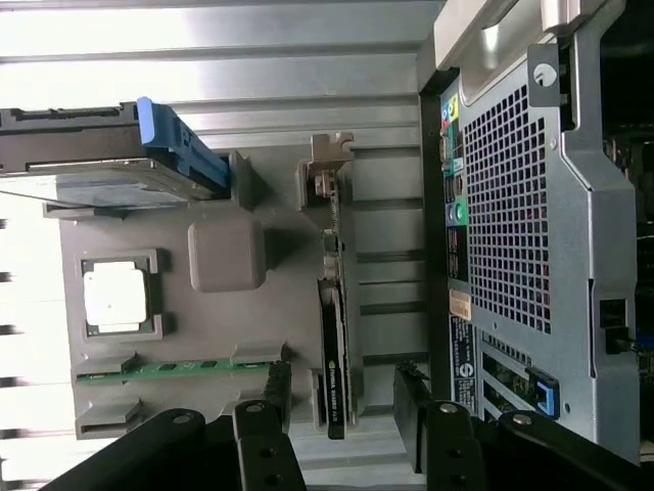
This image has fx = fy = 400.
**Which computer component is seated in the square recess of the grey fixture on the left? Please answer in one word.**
Processor

**Pick the nearer of the point at x=426, y=211 and the point at x=589, y=51. Answer in a sentence.**
Of the point at x=426, y=211 and the point at x=589, y=51, the one in front from the camera's view is the point at x=589, y=51.

**So how far is the point at x=200, y=171 from the point at x=474, y=293? Answer in a sentence.**
The actual distance between the point at x=200, y=171 and the point at x=474, y=293 is close to 175 millimeters.

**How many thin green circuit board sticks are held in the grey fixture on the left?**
There is one thin green circuit board stick in the grey fixture.

**From where the camera stands, is the point at x=113, y=237 or the point at x=474, y=293 closer? Answer in a sentence.**
Of the point at x=113, y=237 and the point at x=474, y=293, the camera is closer to the point at x=474, y=293.

**Which of these two is further from the camera: the point at x=58, y=155, the spot at x=333, y=347? Answer in a sentence.**
Given the point at x=58, y=155 and the spot at x=333, y=347, the farther one from the lens is the spot at x=333, y=347.

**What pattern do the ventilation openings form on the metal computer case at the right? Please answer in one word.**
Grid

